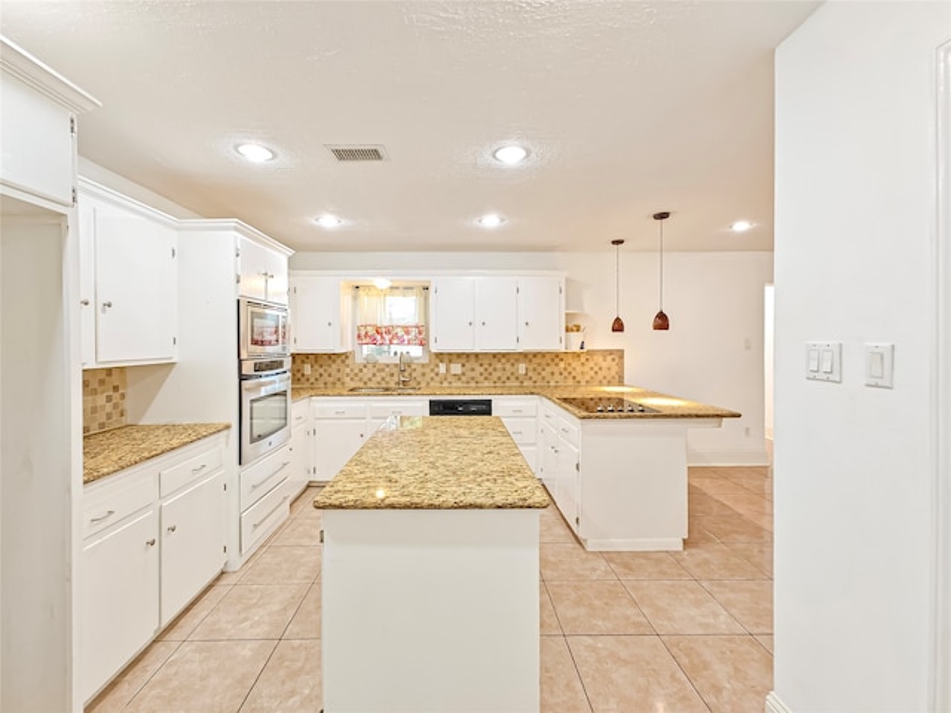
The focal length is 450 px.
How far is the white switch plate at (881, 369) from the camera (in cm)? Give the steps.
Endpoints: (879, 343), (879, 388)
Physical size ≈ 11.7 cm
Size in pixels = 388 - 343 = 45 px
Depth = focal length * physical size / size in pixels = 450 * 11.7 / 45 = 117.0 cm
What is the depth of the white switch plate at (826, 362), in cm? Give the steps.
Endpoints: (823, 341), (823, 381)
Physical size ≈ 12.0 cm
Size in pixels = 381 - 341 = 40 px
Depth = focal length * physical size / size in pixels = 450 * 12.0 / 40 = 135.0 cm
